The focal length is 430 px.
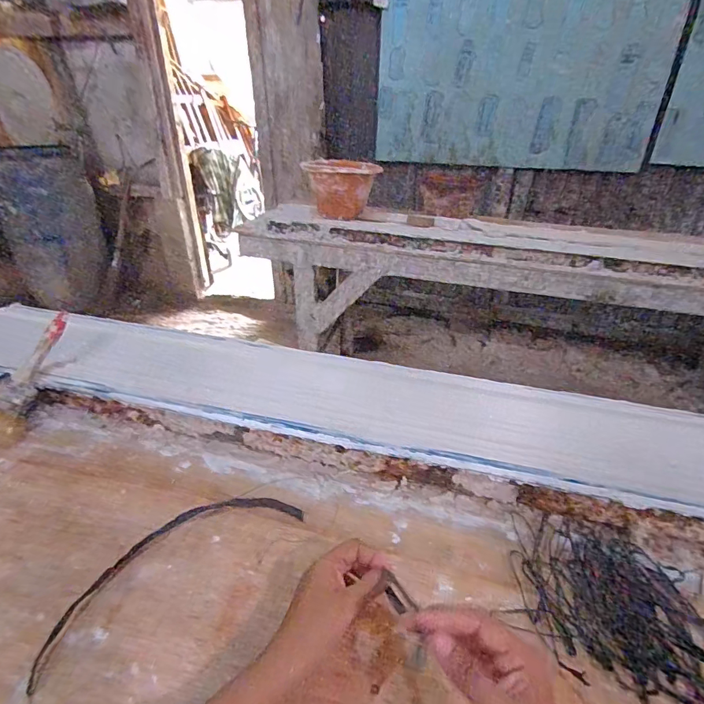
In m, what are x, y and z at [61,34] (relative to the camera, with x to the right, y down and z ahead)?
(-1.410, -1.542, 2.098)

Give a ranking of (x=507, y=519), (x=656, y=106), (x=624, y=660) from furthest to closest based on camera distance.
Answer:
(x=656, y=106)
(x=507, y=519)
(x=624, y=660)

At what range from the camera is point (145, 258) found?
2.631m

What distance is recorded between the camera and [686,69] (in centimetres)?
164.7

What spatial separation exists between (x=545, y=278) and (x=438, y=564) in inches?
41.23

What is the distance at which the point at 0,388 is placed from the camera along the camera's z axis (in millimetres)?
624

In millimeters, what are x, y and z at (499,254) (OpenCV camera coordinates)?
(444, -296, 1304)

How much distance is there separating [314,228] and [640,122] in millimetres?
1450

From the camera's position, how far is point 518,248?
4.196ft

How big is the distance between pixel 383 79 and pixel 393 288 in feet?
3.190

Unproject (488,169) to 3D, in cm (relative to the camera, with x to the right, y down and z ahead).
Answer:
(62.7, -84.2, 198.9)

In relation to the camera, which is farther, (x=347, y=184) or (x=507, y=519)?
(x=347, y=184)

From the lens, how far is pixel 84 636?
0.385 m

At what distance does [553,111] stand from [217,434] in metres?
1.980

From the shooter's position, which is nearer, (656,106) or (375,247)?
(375,247)

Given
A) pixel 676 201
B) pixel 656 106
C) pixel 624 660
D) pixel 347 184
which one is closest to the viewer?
pixel 624 660

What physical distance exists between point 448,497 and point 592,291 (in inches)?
39.82

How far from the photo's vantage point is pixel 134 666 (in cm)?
36.7

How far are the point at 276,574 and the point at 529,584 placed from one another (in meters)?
0.256

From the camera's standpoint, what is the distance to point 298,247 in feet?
4.710

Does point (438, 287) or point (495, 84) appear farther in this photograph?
point (438, 287)

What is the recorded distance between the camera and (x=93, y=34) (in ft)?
6.915

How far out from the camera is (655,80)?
5.541 ft
